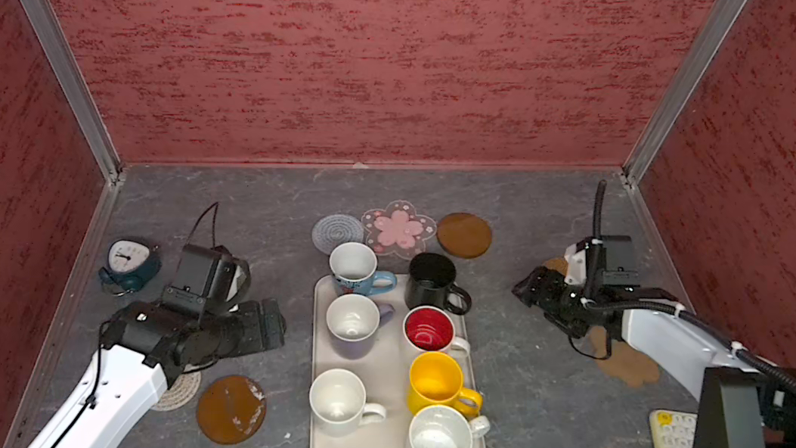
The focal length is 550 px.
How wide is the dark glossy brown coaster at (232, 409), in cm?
11.9
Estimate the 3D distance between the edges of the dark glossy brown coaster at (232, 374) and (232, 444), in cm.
10.9
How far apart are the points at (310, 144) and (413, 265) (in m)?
0.42
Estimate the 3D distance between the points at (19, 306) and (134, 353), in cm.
56.8
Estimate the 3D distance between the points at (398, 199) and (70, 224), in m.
0.68
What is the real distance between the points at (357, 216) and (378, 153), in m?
0.18
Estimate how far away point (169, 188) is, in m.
1.21
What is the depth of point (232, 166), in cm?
127.1
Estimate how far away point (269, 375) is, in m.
0.94
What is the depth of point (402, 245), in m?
1.11
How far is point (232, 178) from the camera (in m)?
1.22
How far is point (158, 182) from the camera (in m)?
1.22
